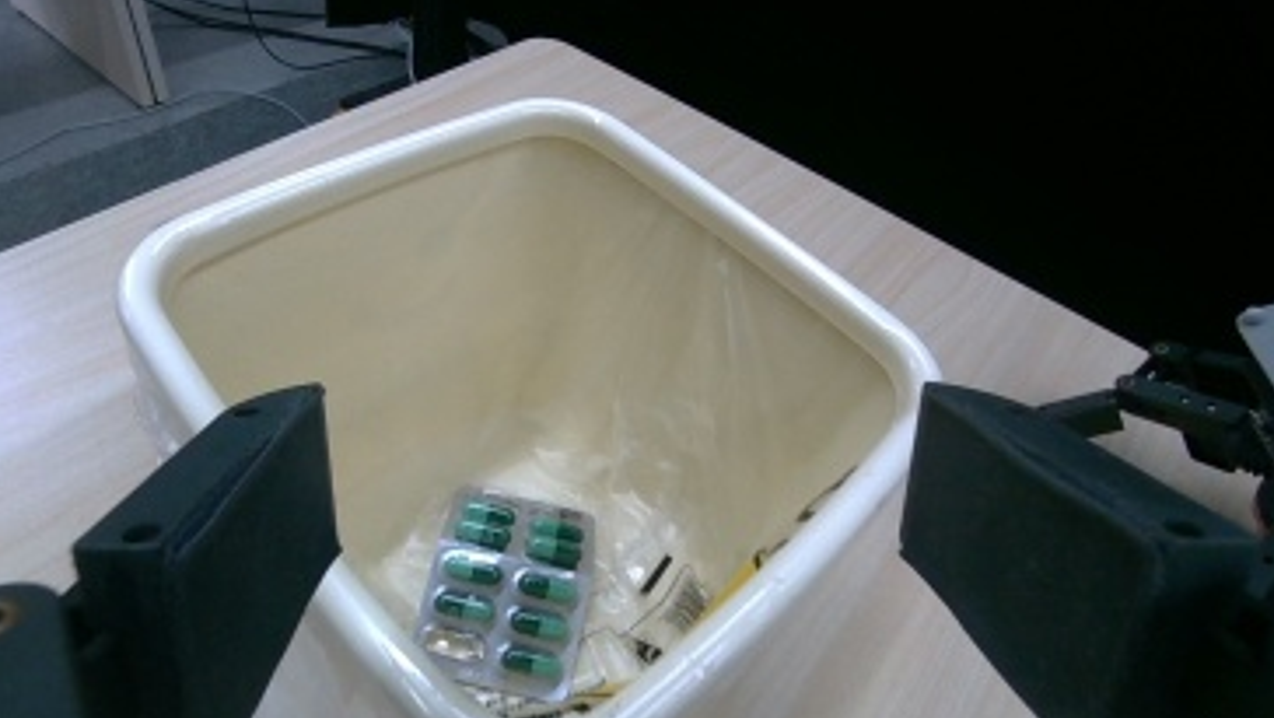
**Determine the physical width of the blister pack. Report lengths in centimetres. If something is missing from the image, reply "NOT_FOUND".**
5.7

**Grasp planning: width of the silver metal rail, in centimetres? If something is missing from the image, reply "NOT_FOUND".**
NOT_FOUND

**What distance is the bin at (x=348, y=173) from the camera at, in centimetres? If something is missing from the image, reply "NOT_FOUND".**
20.7

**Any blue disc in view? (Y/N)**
N

